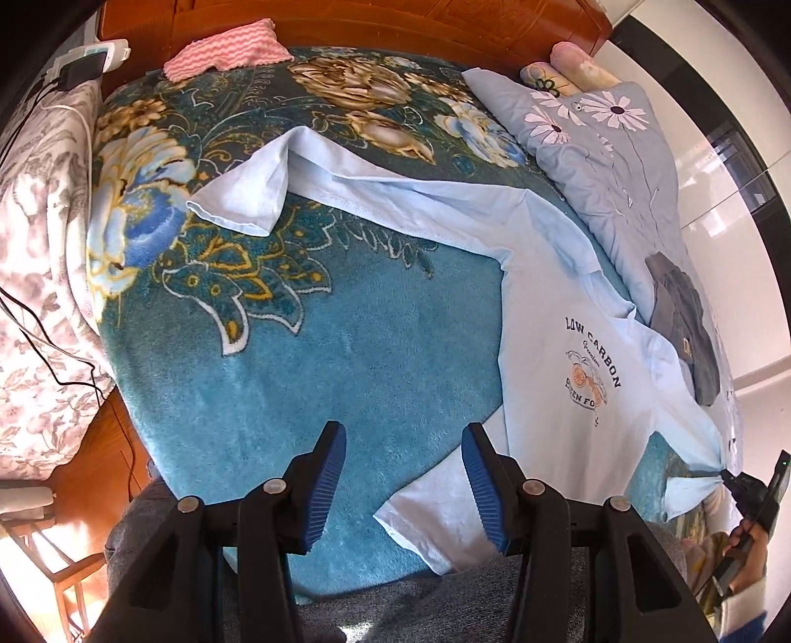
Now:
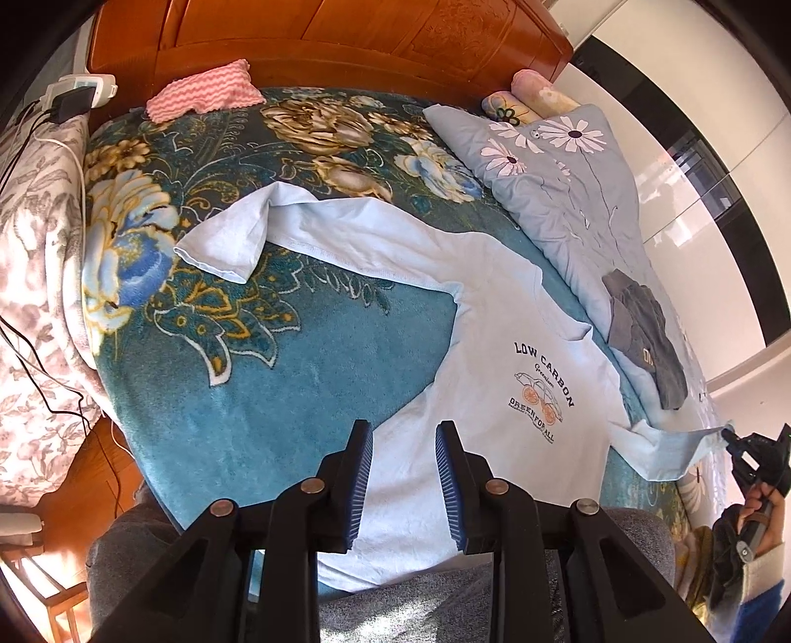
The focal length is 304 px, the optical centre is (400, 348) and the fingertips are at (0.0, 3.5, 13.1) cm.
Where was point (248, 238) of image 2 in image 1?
[268, 184]
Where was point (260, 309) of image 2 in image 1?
[285, 267]
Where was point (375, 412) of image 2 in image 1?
[414, 389]
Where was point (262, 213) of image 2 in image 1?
[282, 156]
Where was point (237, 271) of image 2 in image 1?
[258, 223]
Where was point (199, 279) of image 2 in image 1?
[215, 234]
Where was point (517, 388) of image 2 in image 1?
[568, 366]
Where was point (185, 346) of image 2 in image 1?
[196, 309]
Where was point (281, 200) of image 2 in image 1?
[306, 147]
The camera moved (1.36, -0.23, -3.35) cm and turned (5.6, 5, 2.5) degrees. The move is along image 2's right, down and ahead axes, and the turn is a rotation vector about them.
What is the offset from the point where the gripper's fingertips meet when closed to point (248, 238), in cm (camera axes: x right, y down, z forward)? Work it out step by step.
Match in image 1: (268, 184)
Lens distortion: too large to triangulate
Estimated depth ≈ 22.9 cm
Right of the camera ≈ -13.2 cm
Down from the camera ≈ -9.6 cm
From the fingertips = (right, down, depth) − fingertips = (-13.2, -9.6, 22.9) − (0.0, 3.5, 13.1) = (-13.2, -13.1, 9.8) cm
Between the fingers? no
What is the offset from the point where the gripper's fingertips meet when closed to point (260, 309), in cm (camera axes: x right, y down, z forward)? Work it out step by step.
Match in image 1: (285, 267)
Lens distortion: small
Without the rotation = (285, 267) rotated by (-5.6, -5, -2.5) degrees = (253, 301)
Disparity in y = 301 − 309 = -8 px, too small to triangulate
Estimated depth ≈ 23.4 cm
Right of the camera ≈ -11.6 cm
Down from the camera ≈ -3.2 cm
From the fingertips = (right, down, depth) − fingertips = (-11.6, -3.2, 23.4) − (0.0, 3.5, 13.1) = (-11.6, -6.7, 10.3) cm
Between the fingers? no
